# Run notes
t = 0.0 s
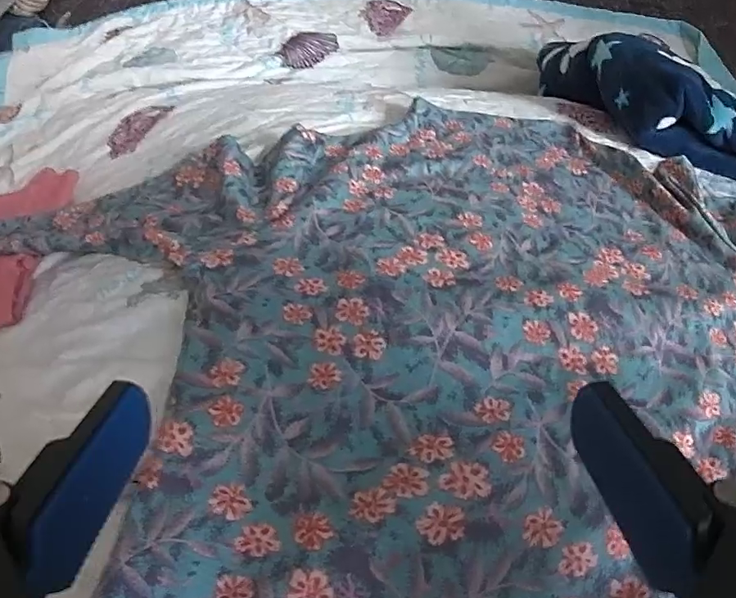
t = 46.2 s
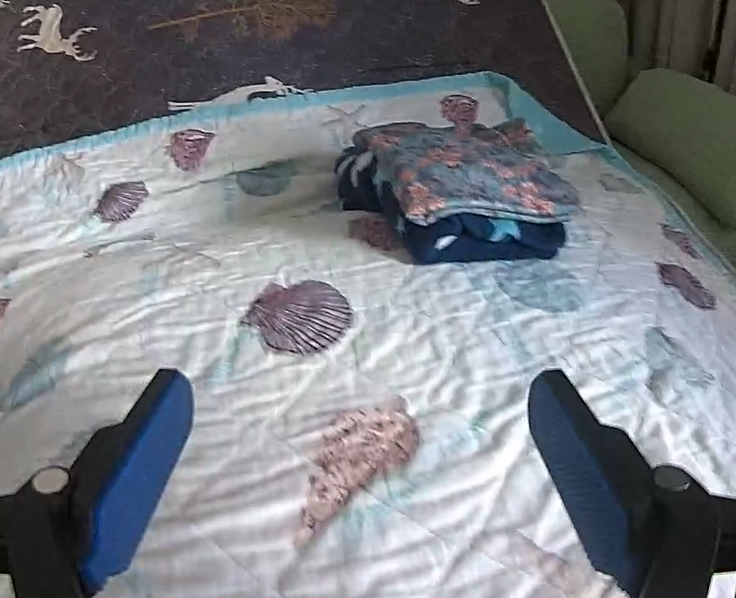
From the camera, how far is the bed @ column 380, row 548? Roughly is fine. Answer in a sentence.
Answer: Judging by eye, the bed @ column 380, row 548 is 32 centimetres from the camera.
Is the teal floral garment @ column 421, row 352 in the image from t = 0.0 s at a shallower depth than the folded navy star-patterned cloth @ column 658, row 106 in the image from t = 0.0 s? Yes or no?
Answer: yes
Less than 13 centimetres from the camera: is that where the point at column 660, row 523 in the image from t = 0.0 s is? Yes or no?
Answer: yes
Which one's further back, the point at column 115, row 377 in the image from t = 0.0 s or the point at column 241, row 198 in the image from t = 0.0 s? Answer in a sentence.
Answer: Of the two, the point at column 115, row 377 in the image from t = 0.0 s and the point at column 241, row 198 in the image from t = 0.0 s, the farther is the point at column 241, row 198 in the image from t = 0.0 s.
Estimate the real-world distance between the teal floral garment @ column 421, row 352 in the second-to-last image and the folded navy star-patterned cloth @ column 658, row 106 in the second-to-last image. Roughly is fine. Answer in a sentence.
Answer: The real-world distance between the teal floral garment @ column 421, row 352 in the second-to-last image and the folded navy star-patterned cloth @ column 658, row 106 in the second-to-last image is approximately 39 centimetres.
